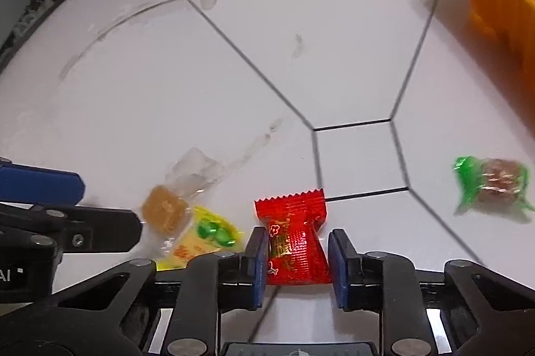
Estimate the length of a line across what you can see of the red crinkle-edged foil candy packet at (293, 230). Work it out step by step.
True size ≈ 3.8 cm
Edge pixels: (288, 195), (303, 285)
Apparent size = √((303 − 288)² + (285 − 195)²) = 91 px
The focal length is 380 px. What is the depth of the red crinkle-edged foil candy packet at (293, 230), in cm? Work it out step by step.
Distance = focal length × true size / apparent size = 380 × 3.8 / 91 = 15.9 cm
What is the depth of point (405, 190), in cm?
18.9
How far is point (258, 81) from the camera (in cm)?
24.6
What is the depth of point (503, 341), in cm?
5.4
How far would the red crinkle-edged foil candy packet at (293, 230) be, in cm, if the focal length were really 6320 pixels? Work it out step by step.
Distance = focal length × true size / apparent size = 6320 × 3.8 / 91 = 263.9 cm
